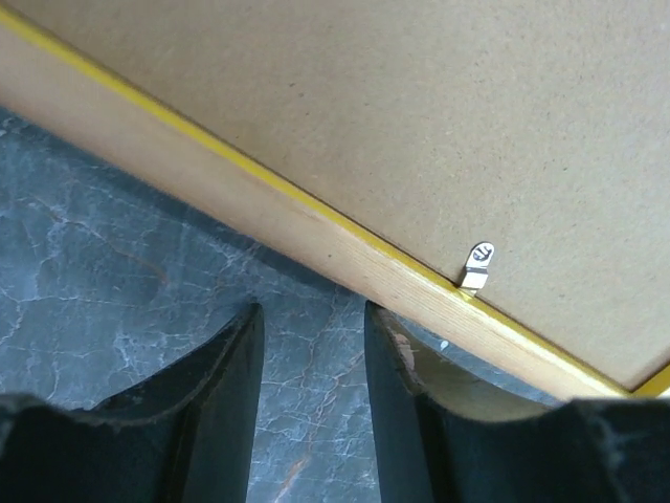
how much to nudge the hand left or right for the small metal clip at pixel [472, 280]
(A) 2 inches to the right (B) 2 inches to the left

(A)

